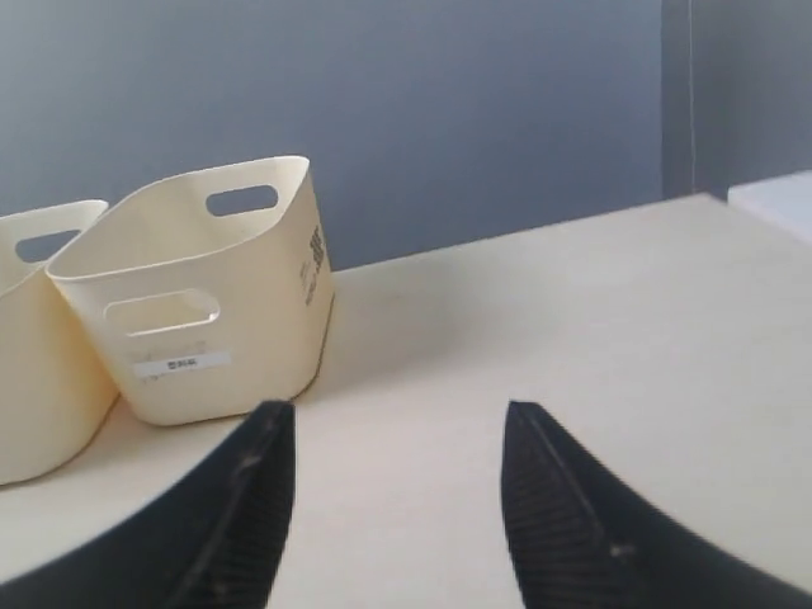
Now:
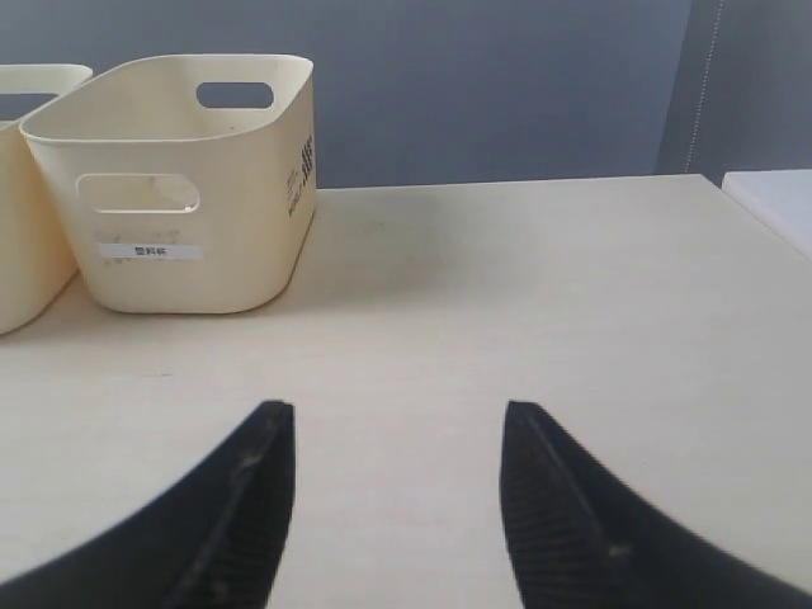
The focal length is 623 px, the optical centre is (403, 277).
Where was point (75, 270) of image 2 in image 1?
[116, 394]
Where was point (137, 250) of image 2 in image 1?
[170, 365]
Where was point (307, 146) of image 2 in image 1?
[315, 236]
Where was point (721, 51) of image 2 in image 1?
[699, 70]
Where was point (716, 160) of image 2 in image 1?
[716, 174]
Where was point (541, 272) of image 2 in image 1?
[560, 316]
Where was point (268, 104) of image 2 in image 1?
[274, 203]
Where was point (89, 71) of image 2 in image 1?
[104, 204]
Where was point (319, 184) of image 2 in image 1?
[333, 268]
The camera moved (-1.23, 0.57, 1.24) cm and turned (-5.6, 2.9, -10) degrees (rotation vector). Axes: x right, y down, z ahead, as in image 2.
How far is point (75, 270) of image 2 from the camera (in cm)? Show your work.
In image 1: (116, 394)
Lens distortion: small
With the camera's turn undone = (116, 394) rotated by (5.6, -2.9, 10) degrees = (69, 279)
Disparity in y = 279 - 270 = 9 px, too small to triangulate
Depth ≈ 52.1 cm
